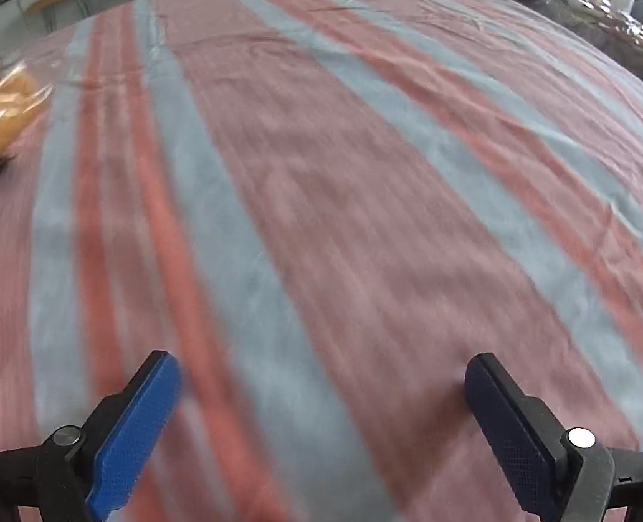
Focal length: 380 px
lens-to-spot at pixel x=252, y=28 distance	0.276 m
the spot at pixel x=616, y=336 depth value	0.121 m
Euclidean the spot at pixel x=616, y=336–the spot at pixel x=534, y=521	0.082 m
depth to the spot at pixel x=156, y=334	0.127 m
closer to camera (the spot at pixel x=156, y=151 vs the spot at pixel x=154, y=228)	the spot at pixel x=154, y=228
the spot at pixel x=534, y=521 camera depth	0.087 m
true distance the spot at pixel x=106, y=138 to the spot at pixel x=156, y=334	0.138 m
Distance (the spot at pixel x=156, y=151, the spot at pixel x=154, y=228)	0.056 m
